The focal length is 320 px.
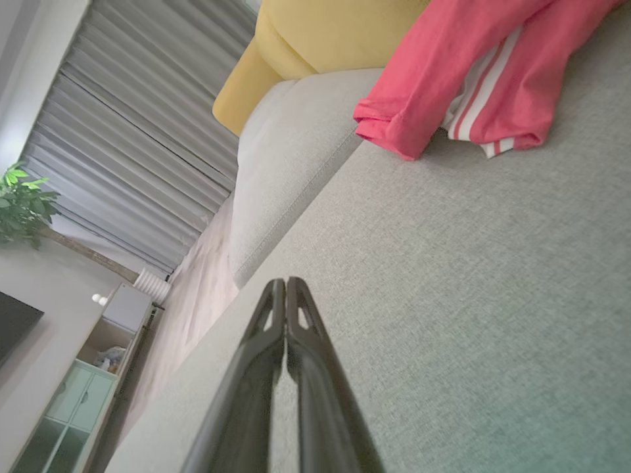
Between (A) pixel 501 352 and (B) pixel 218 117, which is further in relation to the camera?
(B) pixel 218 117

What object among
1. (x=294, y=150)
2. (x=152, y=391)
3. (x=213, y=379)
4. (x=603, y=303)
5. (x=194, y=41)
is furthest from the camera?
(x=194, y=41)

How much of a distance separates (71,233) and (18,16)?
2.013 metres

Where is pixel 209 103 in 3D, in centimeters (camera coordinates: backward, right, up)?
(-336.3, -110.0, 137.5)

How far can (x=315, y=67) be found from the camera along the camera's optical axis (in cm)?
142.8

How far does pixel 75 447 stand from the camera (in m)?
1.636

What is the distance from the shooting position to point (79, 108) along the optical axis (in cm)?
313.0

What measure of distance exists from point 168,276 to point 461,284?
4.328 m

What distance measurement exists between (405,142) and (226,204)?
3.468m

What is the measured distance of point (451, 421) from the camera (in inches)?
5.64

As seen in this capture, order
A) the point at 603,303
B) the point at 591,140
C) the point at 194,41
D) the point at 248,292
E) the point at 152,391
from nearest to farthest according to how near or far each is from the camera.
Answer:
1. the point at 603,303
2. the point at 591,140
3. the point at 248,292
4. the point at 152,391
5. the point at 194,41

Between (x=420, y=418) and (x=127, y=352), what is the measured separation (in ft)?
9.435

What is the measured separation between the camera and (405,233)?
9.25 inches

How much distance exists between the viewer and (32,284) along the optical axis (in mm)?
2522

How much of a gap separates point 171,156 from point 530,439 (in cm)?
387.0

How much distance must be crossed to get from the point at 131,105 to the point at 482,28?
3.795 metres

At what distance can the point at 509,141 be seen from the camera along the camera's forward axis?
204 mm

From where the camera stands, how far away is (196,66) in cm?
320.8

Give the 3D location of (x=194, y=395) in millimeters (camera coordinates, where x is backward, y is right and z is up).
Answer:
(-353, -141, -185)

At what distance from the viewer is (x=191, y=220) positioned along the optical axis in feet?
12.487

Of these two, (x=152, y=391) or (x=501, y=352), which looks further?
(x=152, y=391)

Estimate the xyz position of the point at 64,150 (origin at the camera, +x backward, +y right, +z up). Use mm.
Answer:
(-3246, -2678, 928)
